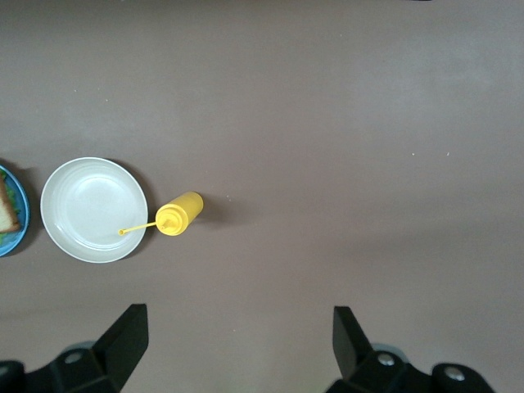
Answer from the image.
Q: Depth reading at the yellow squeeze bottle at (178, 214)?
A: 45.5 cm
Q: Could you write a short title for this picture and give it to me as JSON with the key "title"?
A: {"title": "Plates, a Sandwich and a Yellow Squeeze Bottle on a Gray Surface"}
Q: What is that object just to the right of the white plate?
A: It is a yellow squeeze bottle lying on its side.
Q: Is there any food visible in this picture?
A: Yes, part of a sandwich can be seen.
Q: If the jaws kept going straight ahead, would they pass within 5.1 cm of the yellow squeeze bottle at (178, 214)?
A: no
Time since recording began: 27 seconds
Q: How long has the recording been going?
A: 27 seconds
